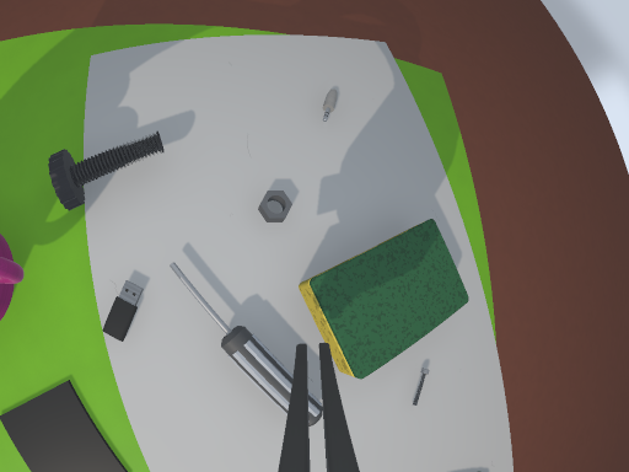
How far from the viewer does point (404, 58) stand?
148.4cm

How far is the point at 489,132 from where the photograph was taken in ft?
5.117

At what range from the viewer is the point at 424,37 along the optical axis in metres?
1.614

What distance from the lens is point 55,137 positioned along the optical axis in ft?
0.593

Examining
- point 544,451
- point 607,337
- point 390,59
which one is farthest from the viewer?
point 607,337

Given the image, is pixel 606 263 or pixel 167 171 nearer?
pixel 167 171

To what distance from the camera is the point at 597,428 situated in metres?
1.409

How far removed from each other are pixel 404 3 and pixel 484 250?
212.6 centimetres

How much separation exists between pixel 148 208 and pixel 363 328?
0.517 feet

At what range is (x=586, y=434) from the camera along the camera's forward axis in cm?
135.1

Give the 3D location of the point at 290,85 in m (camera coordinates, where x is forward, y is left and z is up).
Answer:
(0.252, 0.020, 0.127)

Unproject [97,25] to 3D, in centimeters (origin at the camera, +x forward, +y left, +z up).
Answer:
(99.6, 97.1, 94.4)

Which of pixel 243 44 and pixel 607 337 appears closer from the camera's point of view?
pixel 243 44

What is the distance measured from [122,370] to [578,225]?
2487 mm

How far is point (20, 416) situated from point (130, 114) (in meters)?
0.231

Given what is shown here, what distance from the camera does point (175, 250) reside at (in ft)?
0.634

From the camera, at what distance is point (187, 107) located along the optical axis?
219mm
